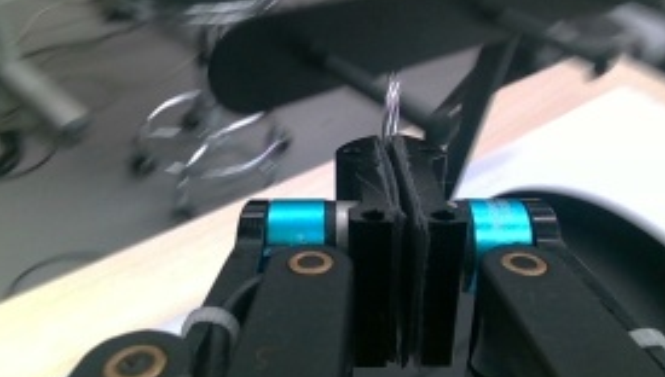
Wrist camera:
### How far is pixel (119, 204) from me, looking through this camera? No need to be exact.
I'd estimate 119 centimeters.

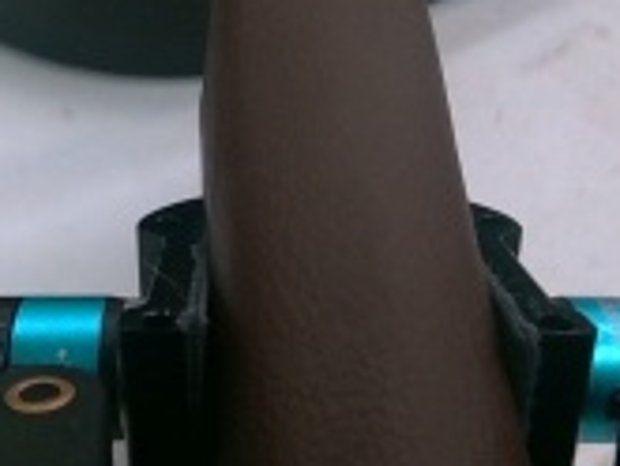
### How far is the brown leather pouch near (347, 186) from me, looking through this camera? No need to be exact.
I'd estimate 9 centimeters.

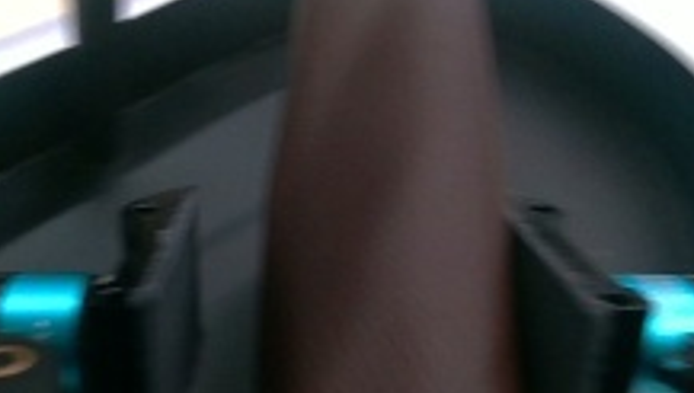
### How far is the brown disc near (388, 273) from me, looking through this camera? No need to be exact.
I'd estimate 9 centimeters.

